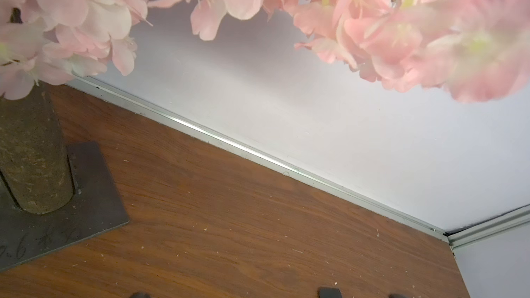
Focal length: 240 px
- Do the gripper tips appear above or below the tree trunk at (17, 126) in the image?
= below
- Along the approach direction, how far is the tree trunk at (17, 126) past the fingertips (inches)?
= 4.4
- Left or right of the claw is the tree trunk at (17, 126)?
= left
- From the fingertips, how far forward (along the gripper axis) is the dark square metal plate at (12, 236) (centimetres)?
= 13.9
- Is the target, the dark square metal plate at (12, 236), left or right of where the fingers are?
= left
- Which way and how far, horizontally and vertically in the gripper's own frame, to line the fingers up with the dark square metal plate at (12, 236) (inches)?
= left 11.4 and down 4.2
